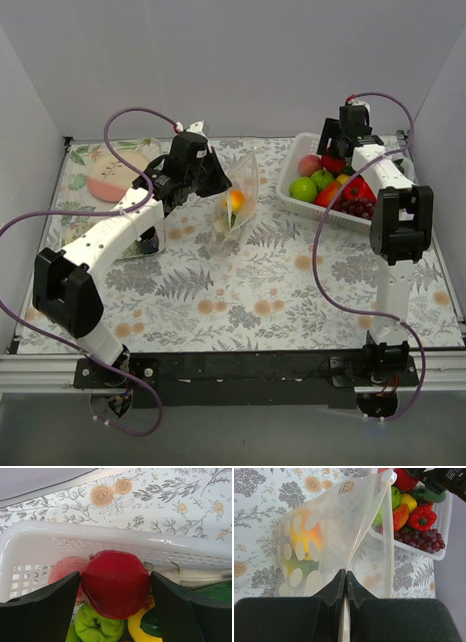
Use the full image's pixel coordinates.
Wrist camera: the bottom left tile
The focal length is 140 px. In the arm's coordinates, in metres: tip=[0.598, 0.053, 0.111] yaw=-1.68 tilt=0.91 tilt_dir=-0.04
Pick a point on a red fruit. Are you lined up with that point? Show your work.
Red fruit: pixel (114, 577)
Spot straight below the gripper: (114, 574)
Gap right in the picture ≈ 0.001 m
Gap up in the picture ≈ -0.001 m
Picture right, in the arm's axes = (cos(yaw), sin(yaw)) = (cos(-1.68), sin(-1.68)) = (-0.109, -0.994)
Picture up, in the arm's axes = (-sin(yaw), cos(yaw)) = (0.994, -0.109)
Move = gap right * picture right + gap up * picture up = 0.001 * (-0.109, -0.994) + (-0.001) * (0.994, -0.109) = (-0.001, -0.001) m
New position = tip + move = (0.598, 0.053) + (-0.001, -0.001) = (0.597, 0.052) m
Distance to move = sqrt((-0.001)^2 + (-0.001)^2) = 0.001 m
Lined up (within 0.02 m)? 0.001 < 0.02, so yes
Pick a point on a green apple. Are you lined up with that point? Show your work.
Green apple: pixel (98, 627)
Spot straight below the gripper: (114, 574)
Gap right in the picture ≈ -0.024 m
Gap up in the picture ≈ -0.068 m
Picture right, in the arm's axes = (cos(yaw), sin(yaw)) = (cos(-1.68), sin(-1.68)) = (-0.109, -0.994)
Picture up, in the arm's axes = (-sin(yaw), cos(yaw)) = (0.994, -0.109)
Move = gap right * picture right + gap up * picture up = -0.024 * (-0.109, -0.994) + (-0.068) * (0.994, -0.109) = (-0.065, 0.031) m
New position = tip + move = (0.598, 0.053) + (-0.065, 0.031) = (0.533, 0.084) m
Distance to move = sqrt((-0.065)^2 + 0.031^2) = 0.072 m
Lined up (within 0.02 m)? 0.072 >= 0.02, so no
